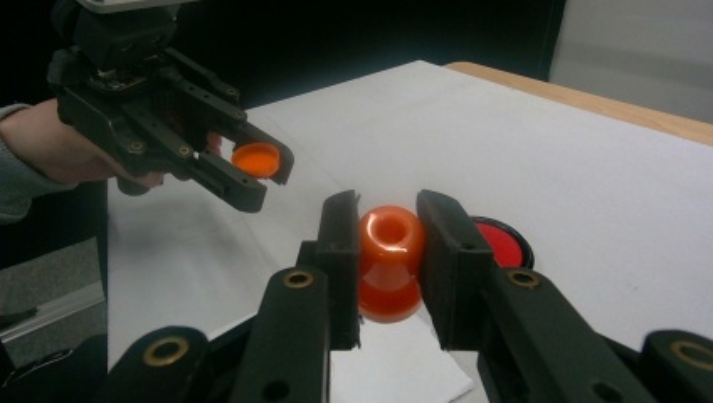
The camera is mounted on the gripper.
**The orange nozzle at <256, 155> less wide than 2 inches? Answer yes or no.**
Yes

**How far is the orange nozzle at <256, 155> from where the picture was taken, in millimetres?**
It's 207 millimetres away.

